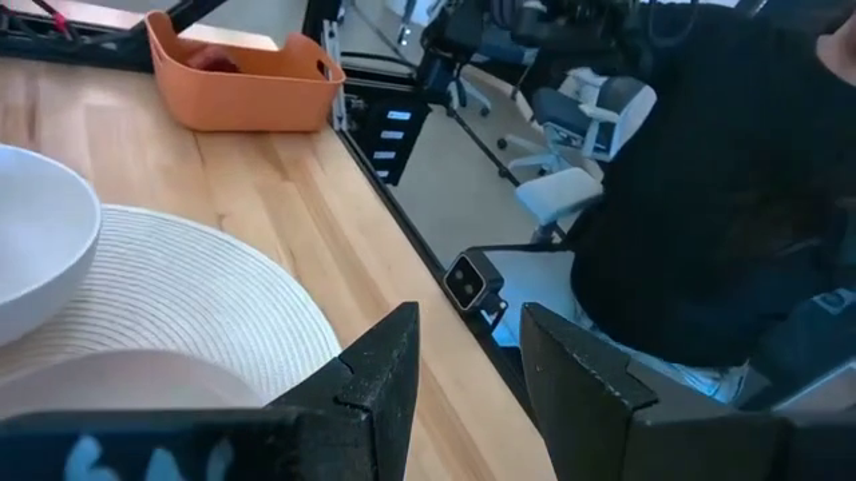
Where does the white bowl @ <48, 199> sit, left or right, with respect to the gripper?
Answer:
left
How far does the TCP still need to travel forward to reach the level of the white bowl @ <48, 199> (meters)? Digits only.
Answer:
0.186
